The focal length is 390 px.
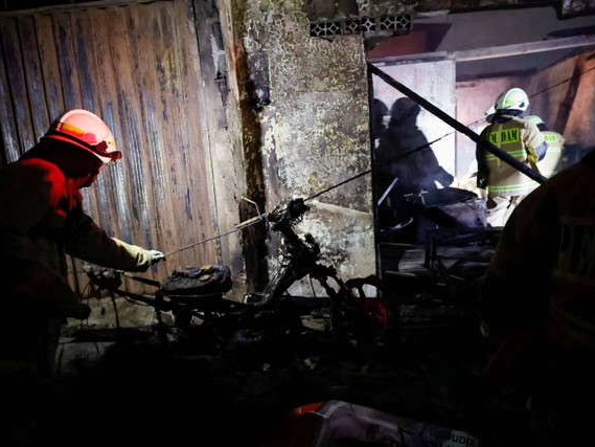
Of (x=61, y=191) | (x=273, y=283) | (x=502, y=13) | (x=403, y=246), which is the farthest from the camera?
(x=502, y=13)

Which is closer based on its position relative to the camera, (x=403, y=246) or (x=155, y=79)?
(x=155, y=79)

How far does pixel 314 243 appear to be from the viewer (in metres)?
3.97

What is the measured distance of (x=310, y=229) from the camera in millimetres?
4536

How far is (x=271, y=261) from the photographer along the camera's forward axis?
467 centimetres

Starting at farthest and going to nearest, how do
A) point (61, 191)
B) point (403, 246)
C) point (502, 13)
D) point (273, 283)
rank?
point (502, 13), point (403, 246), point (273, 283), point (61, 191)

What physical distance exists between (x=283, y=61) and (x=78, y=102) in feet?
8.23

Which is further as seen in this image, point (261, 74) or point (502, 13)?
point (502, 13)

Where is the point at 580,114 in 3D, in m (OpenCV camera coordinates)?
(9.10, -3.49, 12.61)

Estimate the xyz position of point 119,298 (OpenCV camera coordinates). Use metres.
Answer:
(-2.42, 1.02, 5.19)

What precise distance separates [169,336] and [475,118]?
15.6 m

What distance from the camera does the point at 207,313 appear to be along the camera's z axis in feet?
13.0

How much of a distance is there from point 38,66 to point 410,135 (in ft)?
29.9

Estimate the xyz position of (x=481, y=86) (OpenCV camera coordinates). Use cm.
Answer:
(748, -558, 1589)

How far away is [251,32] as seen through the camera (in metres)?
4.21

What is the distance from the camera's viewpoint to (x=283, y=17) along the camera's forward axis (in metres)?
4.15

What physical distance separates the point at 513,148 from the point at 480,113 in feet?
32.9

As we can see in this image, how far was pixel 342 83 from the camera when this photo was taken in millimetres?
4239

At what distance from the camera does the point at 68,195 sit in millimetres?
2996

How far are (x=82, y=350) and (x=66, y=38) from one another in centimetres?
368

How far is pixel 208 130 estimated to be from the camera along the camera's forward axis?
4.59 metres

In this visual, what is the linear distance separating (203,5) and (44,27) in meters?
1.91
